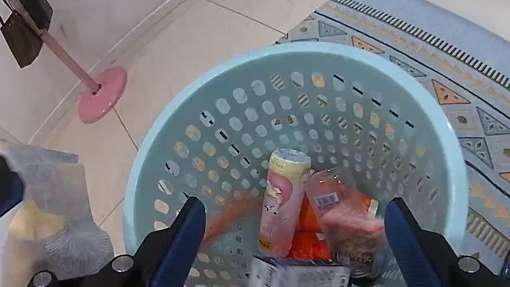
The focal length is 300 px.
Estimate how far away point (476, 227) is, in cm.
36.3
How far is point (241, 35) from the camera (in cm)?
132.4
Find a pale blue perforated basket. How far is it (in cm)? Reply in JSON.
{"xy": [219, 114], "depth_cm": 29.7}
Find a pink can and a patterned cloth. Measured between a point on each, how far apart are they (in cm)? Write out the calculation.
Pink can: pixel (283, 202), depth ≈ 34.5 cm
Patterned cloth: pixel (48, 236), depth ≈ 14.9 cm
Difference in the image plane ≈ 16.0 cm
Depth difference = 34.5 − 14.9 = 19.6 cm
Straight-line distance = √(difference in the image plane² + depth difference²) = √(16.0² + 19.6²) = 25.3 cm
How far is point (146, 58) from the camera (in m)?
1.434
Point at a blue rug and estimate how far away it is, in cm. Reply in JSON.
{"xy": [494, 104], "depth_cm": 45.0}
